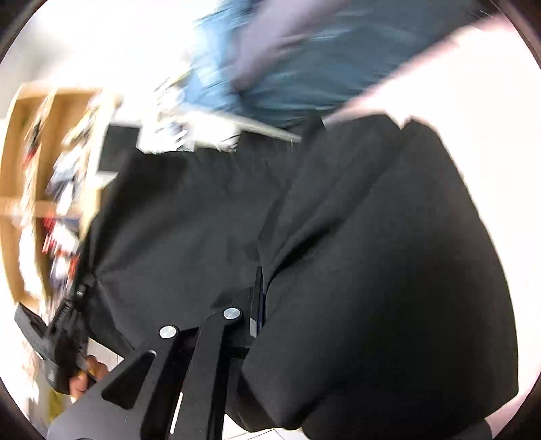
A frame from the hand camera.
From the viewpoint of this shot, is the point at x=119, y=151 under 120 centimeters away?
Yes.

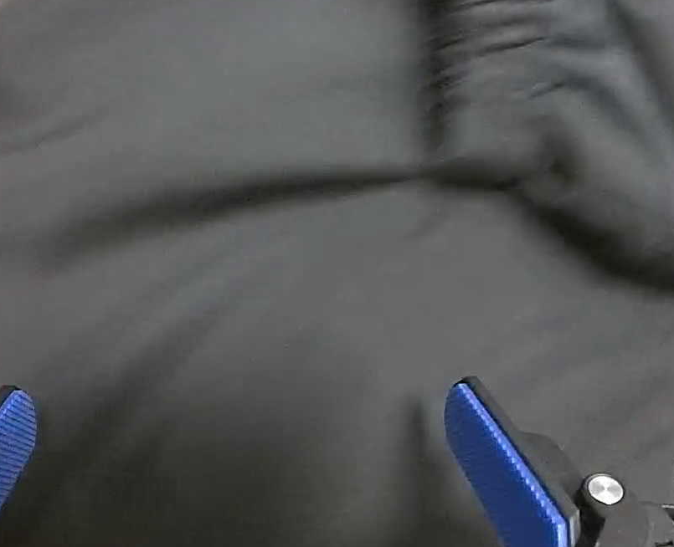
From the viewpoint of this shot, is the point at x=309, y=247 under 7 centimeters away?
No.

